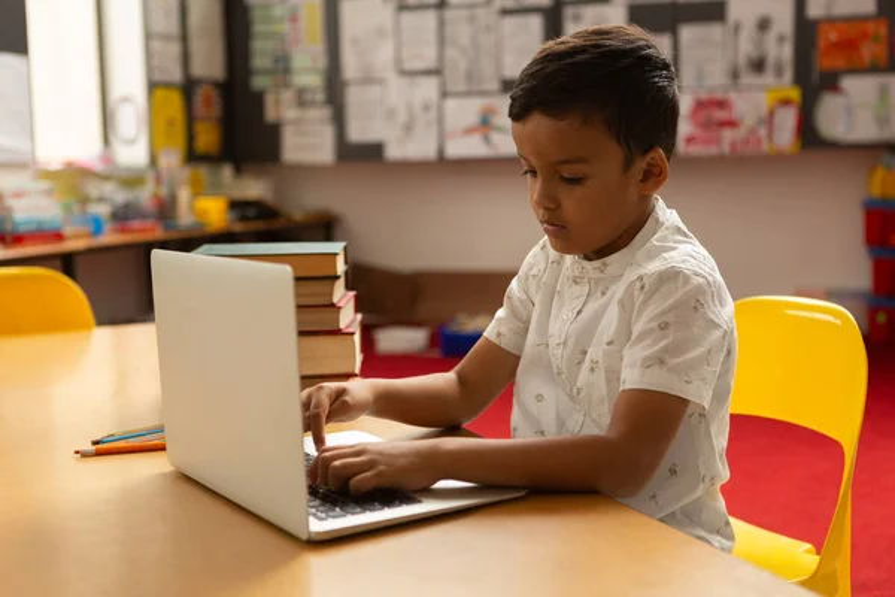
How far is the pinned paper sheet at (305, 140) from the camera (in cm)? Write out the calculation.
Edge pixels: (279, 143), (335, 143)
Real size ≈ 27.2 cm
Size in the image = 335 − 279 = 56 px
Focal length ≈ 1020 px
Distance from the camera = focal length × real size / size in the image = 1020 × 27.2 / 56 = 495.4 cm
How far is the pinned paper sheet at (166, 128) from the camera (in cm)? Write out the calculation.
Edge pixels: (153, 86), (155, 162)
Real size ≈ 34.3 cm
Size in the image = √((155 − 153)² + (162 − 86)²) = 76 px
Distance from the camera = focal length × real size / size in the image = 1020 × 34.3 / 76 = 460.3 cm
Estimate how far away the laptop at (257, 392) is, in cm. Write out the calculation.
Edge pixels: (154, 251), (431, 516)
Real size ≈ 32.3 cm
Size in the image = √((431 − 154)² + (516 − 251)²) = 383 px
Distance from the camera = focal length × real size / size in the image = 1020 × 32.3 / 383 = 86.0 cm
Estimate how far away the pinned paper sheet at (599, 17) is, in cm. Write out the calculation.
Edge pixels: (562, 20), (628, 14)
Real size ≈ 29.0 cm
Size in the image = √((628 − 562)² + (20 − 14)²) = 66 px
Distance from the camera = focal length × real size / size in the image = 1020 × 29.0 / 66 = 448.2 cm
